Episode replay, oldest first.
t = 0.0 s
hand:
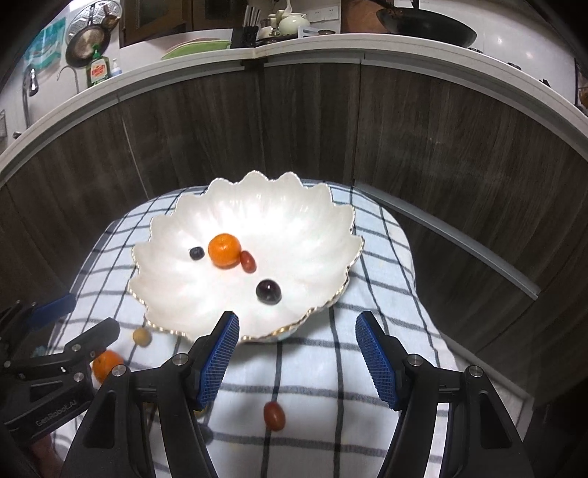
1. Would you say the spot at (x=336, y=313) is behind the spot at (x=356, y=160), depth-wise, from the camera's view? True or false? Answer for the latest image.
False.
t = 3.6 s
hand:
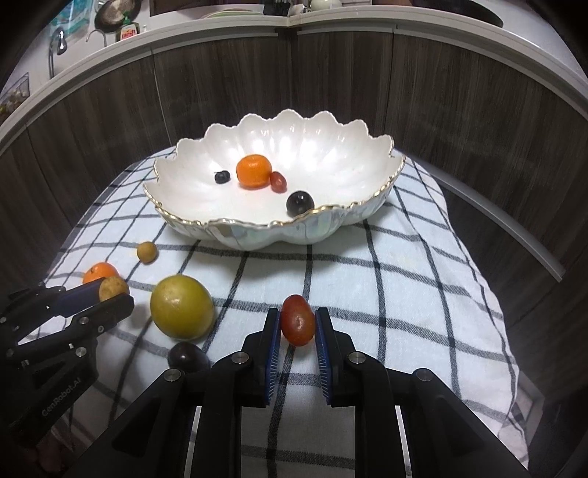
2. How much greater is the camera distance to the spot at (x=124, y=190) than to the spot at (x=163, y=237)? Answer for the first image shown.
192 mm.
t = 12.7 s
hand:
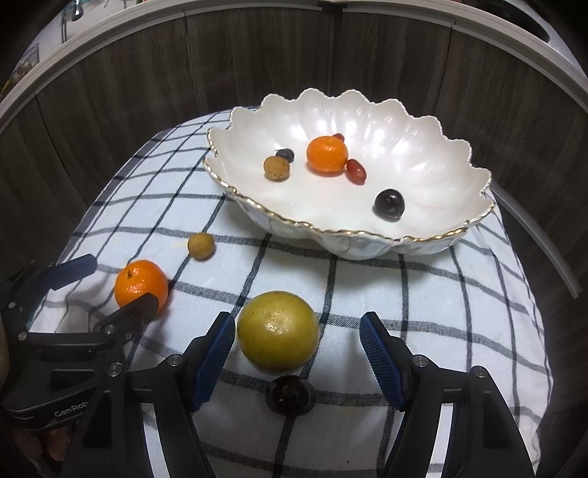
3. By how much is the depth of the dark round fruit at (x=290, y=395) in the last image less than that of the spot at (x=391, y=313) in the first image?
136 mm.
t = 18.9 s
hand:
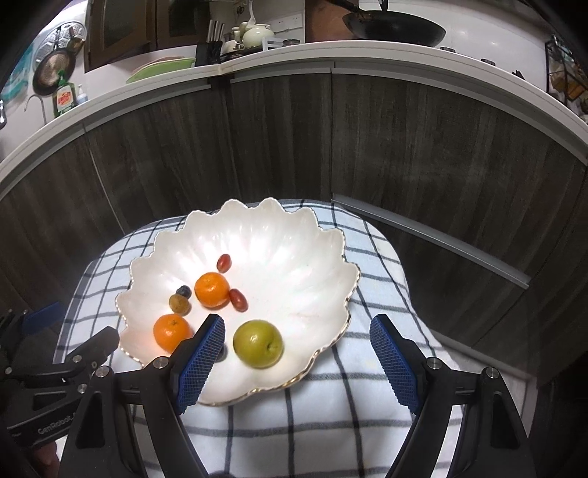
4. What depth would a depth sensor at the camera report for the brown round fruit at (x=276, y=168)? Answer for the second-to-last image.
218 mm.
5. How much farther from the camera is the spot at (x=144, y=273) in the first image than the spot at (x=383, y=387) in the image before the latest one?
156 mm.
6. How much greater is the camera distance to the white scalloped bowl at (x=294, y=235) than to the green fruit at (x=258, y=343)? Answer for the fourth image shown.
126 mm.
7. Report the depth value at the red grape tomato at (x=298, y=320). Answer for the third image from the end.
112 mm.
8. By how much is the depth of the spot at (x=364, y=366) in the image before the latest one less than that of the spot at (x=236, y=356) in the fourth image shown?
92 mm.
